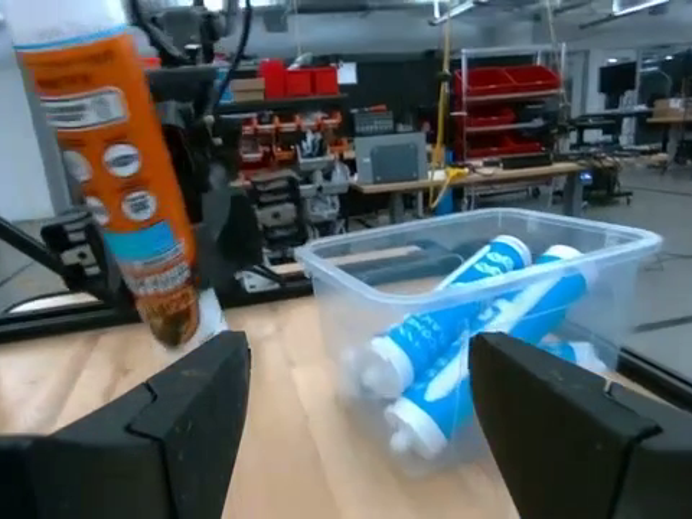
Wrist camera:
If you crop this photo from the bottom edge upward, is the orange sealant tube @ <85, 67> the last of the two to be cut away, compared with the blue-and-white tube @ <402, 352>?
Answer: Yes
Using only one horizontal arrow key, which one, left or right, walks a crosshair from the blue-and-white tube @ <402, 352> onto the orange sealant tube @ <85, 67>?
Answer: Left
Suppose someone mistakenly exchanged the positions of the blue-and-white tube @ <402, 352> and the orange sealant tube @ <85, 67>. Would the orange sealant tube @ <85, 67> end up on the left or right of the blue-and-white tube @ <402, 352> from this camera's view?
Answer: Right
If you read the image row by row starting at the top edge, which of the orange sealant tube @ <85, 67> or the blue-and-white tube @ <402, 352> comes up first?
Answer: The orange sealant tube
